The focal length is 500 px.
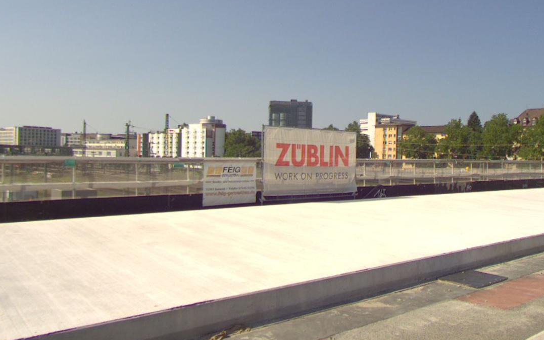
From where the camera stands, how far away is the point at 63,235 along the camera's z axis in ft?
24.7

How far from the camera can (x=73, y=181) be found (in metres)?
9.87

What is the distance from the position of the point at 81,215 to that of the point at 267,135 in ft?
15.6

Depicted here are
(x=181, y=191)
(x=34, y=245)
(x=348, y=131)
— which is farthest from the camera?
(x=348, y=131)

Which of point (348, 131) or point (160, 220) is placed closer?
point (160, 220)

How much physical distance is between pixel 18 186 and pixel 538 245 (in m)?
9.26

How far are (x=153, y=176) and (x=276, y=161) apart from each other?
3285 millimetres

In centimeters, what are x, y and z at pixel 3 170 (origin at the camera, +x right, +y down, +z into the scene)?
(-475, -1, 913)

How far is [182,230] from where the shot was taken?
818 cm

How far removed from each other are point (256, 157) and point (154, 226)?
446 cm

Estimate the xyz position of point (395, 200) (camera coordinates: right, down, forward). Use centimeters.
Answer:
(327, 79, 1316)

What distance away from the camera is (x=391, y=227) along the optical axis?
8.87 metres

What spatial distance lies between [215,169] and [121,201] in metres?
2.30

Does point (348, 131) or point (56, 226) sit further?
point (348, 131)

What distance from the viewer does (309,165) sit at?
13.4 metres

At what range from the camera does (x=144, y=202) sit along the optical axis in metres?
10.7

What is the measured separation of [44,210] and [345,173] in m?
7.87

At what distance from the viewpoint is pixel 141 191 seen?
1066 cm

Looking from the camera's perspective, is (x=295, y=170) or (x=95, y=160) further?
(x=295, y=170)

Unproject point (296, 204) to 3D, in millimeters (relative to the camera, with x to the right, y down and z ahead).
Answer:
(586, 783, 11688)

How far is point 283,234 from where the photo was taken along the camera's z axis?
8010 mm

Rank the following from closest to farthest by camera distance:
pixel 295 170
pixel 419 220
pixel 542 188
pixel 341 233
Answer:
1. pixel 341 233
2. pixel 419 220
3. pixel 295 170
4. pixel 542 188

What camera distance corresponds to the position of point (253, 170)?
12405mm
